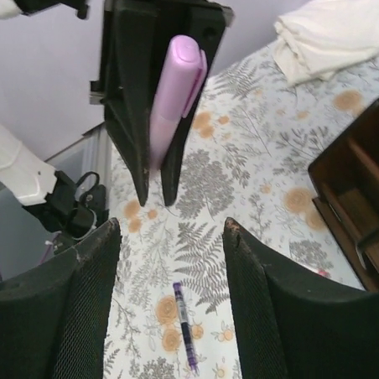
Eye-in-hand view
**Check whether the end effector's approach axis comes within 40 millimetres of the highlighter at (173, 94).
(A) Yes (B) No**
A

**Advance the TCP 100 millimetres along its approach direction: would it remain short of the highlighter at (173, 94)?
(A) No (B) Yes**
A

